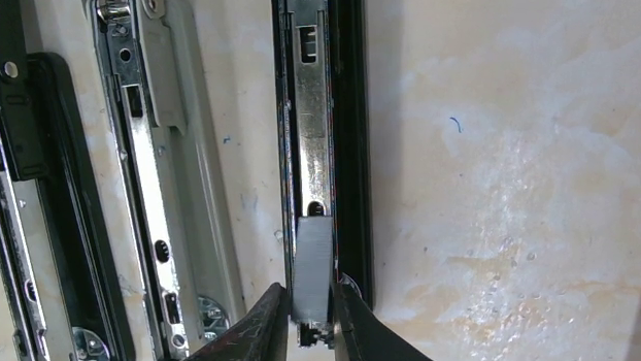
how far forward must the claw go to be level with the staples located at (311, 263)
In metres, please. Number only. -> 0.011
